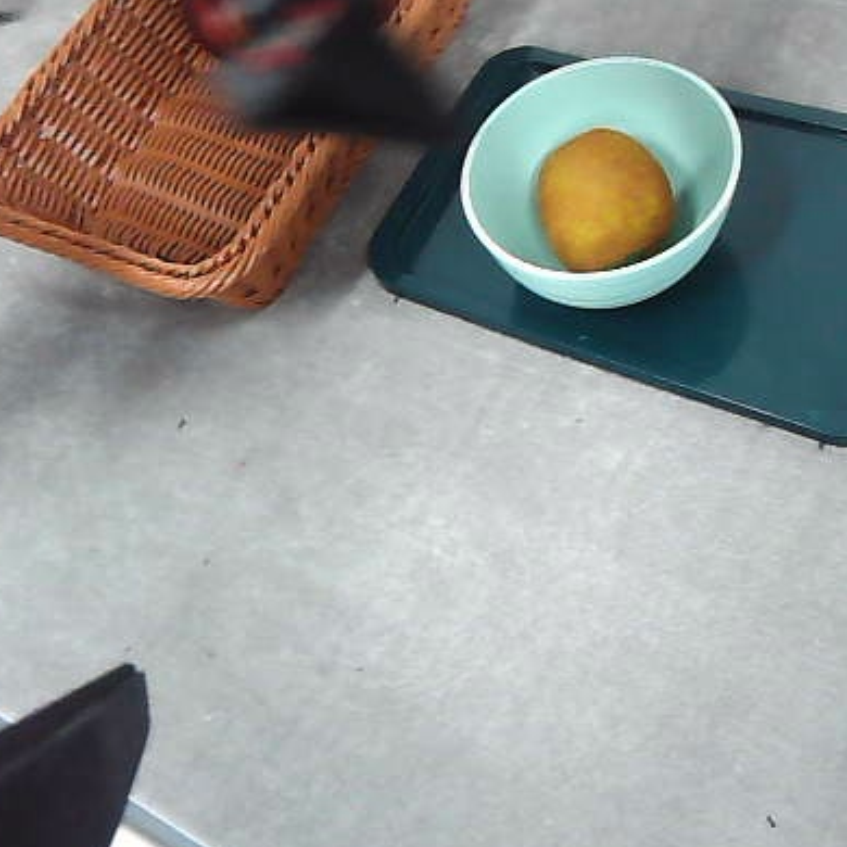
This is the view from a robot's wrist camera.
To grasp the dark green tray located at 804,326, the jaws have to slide right.
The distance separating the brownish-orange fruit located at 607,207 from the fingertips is 34 cm.
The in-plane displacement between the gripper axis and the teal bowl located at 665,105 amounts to 7 cm to the right and 6 cm up.
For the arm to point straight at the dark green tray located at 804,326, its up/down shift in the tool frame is 3 cm down.
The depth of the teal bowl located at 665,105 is 44 cm.
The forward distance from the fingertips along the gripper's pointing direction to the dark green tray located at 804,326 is 32 cm.
